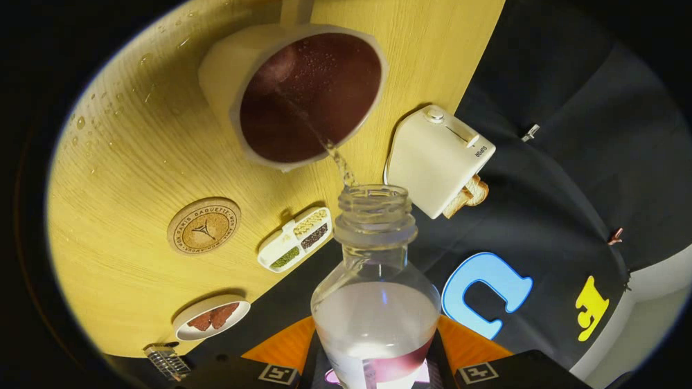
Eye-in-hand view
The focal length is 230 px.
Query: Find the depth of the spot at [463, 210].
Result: In this image, the depth of the spot at [463, 210] is roughly 68.0 cm.
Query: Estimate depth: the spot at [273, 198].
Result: Measured from the camera, the spot at [273, 198] is 30.1 cm away.
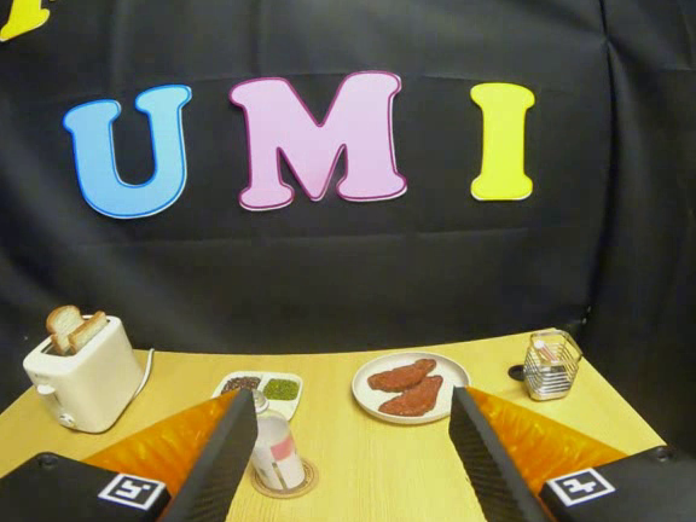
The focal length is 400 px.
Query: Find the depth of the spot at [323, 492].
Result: In this image, the depth of the spot at [323, 492] is roughly 43.0 cm.
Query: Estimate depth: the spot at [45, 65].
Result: Measured from the camera, the spot at [45, 65] is 63.3 cm away.
